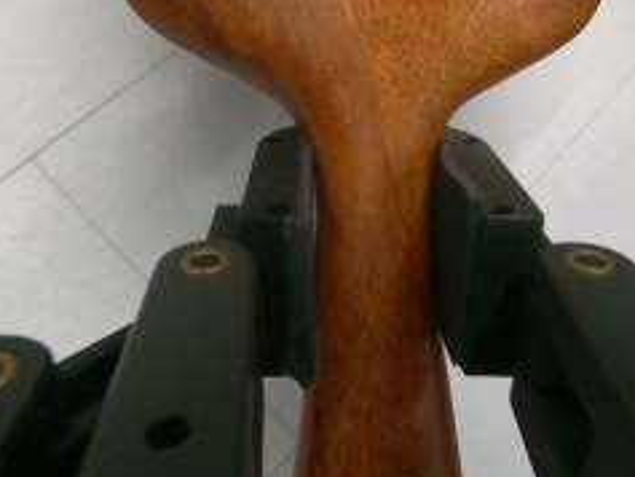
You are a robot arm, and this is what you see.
Q1. I'd like to know which is nearer the camera: the surface at [207, 111] or the surface at [459, 1]. Use a full sentence.
A1. Between the surface at [207, 111] and the surface at [459, 1], the one closer to the camera is the surface at [459, 1].

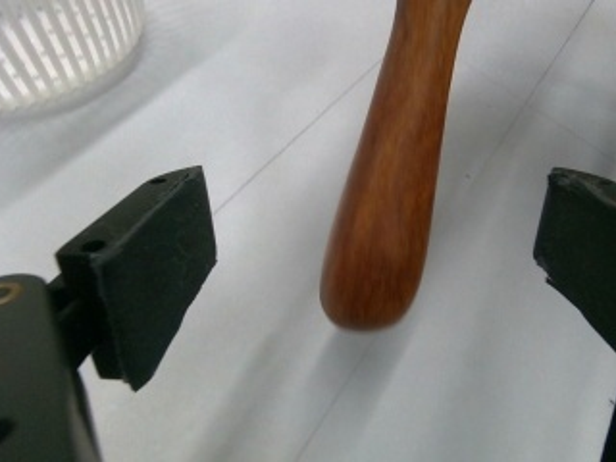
Q2. I'd like to know which is nearer the camera: the surface at [214, 87] or the surface at [395, 228]. Use a full sentence.
A2. Between the surface at [214, 87] and the surface at [395, 228], the one closer to the camera is the surface at [395, 228].

